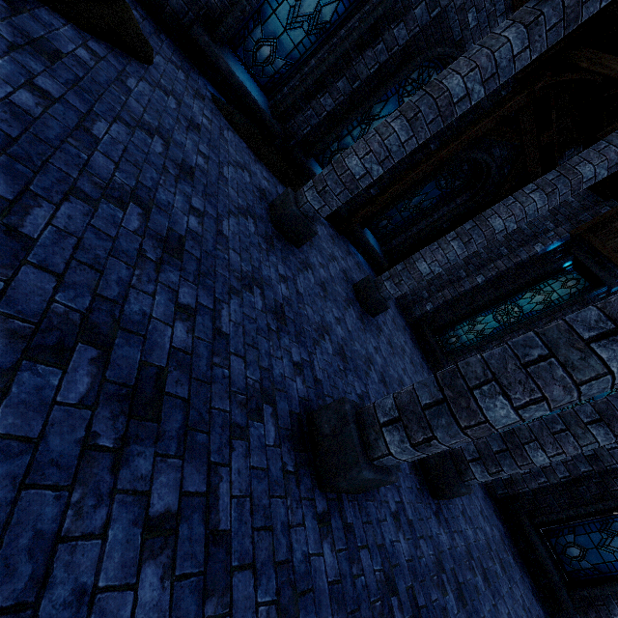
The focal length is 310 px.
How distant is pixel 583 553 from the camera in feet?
23.2

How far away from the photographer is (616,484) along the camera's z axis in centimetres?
709

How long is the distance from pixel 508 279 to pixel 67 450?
40.0ft

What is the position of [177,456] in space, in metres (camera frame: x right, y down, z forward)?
(-0.80, 0.89, 1.88)

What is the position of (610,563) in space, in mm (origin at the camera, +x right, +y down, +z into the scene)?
(6638, 5597, 6797)

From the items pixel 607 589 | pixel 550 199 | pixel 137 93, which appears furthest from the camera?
pixel 607 589

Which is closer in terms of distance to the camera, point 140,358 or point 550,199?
point 140,358

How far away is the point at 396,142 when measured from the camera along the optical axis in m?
4.63

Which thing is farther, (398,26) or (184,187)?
(398,26)

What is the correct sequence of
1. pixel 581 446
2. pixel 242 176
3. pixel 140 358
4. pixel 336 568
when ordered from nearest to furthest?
pixel 140 358, pixel 336 568, pixel 581 446, pixel 242 176

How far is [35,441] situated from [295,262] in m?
4.30

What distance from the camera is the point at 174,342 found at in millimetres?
2303

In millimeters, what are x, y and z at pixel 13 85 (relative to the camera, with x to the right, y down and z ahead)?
(-2215, -1673, 2312)

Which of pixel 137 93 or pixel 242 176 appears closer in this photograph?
pixel 137 93

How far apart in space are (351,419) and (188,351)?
1.56 metres

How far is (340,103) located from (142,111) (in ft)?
17.5

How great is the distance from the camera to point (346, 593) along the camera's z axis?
2404 millimetres

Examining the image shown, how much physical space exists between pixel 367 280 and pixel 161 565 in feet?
21.8

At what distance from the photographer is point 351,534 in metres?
2.81

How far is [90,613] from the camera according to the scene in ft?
4.10

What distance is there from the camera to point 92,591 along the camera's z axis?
4.22ft

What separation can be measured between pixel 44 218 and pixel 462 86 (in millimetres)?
5022

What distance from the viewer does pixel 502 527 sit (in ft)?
24.7
